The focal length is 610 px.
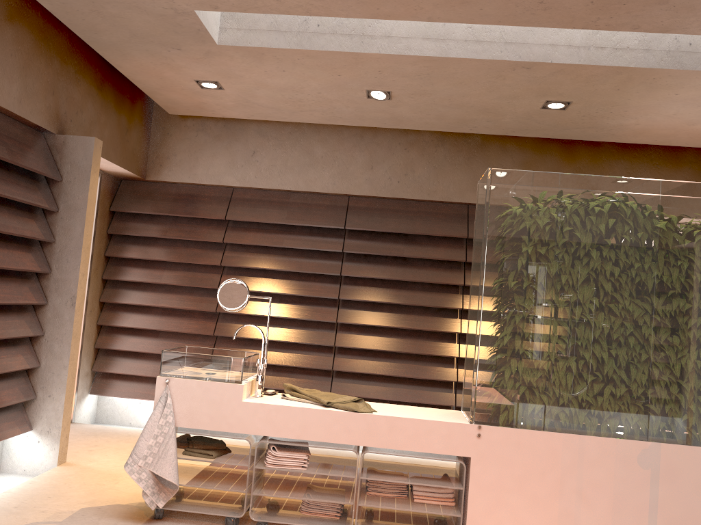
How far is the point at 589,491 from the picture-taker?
2.74 meters

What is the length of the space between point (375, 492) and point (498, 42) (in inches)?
96.1

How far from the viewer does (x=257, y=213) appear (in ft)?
16.3

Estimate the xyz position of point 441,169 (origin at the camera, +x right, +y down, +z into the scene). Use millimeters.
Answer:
(743, -759, 4934)

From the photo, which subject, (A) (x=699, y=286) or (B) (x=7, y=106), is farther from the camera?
(B) (x=7, y=106)

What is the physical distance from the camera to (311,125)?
504cm

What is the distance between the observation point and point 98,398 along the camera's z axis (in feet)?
16.7

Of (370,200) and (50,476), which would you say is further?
(370,200)

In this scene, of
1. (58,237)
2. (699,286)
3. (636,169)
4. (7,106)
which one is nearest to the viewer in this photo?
(699,286)

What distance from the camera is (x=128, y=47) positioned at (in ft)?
11.7

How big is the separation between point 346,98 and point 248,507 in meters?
2.64

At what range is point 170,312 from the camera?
501cm

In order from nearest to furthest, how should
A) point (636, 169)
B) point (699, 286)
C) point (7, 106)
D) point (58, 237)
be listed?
point (699, 286)
point (7, 106)
point (58, 237)
point (636, 169)

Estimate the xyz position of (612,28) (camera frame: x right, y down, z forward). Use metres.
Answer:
(1.22, -1.10, 2.84)

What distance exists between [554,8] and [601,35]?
2.37ft

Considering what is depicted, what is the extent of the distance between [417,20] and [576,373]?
183 cm

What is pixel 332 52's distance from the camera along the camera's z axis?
133 inches

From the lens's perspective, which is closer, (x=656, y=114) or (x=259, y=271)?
(x=656, y=114)

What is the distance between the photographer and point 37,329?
362 centimetres

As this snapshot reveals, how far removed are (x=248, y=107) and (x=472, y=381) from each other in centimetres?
276

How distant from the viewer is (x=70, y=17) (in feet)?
10.6

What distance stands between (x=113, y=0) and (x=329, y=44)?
44.1 inches

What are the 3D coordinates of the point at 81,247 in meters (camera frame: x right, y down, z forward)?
(-1.64, -0.09, 3.69)
